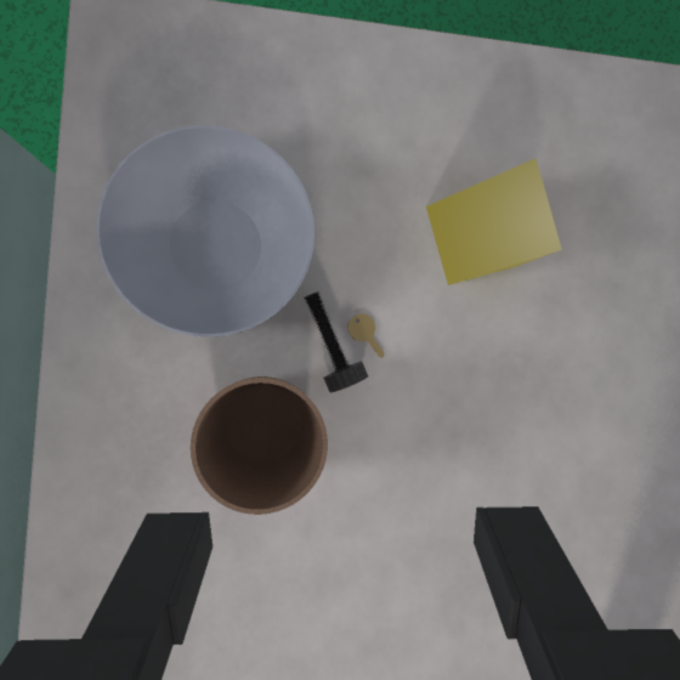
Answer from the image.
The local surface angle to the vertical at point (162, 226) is 61°.
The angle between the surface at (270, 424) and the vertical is 90°.
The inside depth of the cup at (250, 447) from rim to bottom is 5 inches.
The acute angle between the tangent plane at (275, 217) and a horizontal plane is 35°.
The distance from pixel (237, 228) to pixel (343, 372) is 6 inches.
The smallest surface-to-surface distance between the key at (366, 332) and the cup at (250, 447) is 3 inches.
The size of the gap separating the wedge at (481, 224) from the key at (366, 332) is 3 inches.
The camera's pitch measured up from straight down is 7°.
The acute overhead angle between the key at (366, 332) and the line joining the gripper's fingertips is 36°.
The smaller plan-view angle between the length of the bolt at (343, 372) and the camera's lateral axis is 67°.
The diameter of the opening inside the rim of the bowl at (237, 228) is 7 inches.
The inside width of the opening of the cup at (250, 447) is 3 inches.
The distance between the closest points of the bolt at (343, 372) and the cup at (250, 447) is 1 inch.
